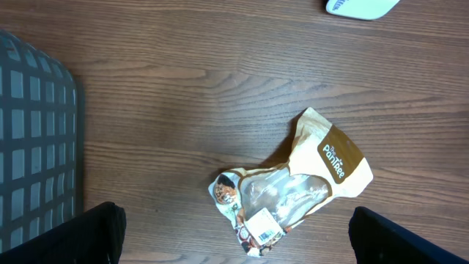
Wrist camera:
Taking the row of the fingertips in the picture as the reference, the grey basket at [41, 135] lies above it.
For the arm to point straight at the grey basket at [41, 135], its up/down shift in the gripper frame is 4 cm down.
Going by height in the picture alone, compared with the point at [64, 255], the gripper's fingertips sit higher.
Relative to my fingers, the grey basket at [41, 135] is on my left.
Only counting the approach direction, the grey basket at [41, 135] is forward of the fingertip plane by 14 cm.
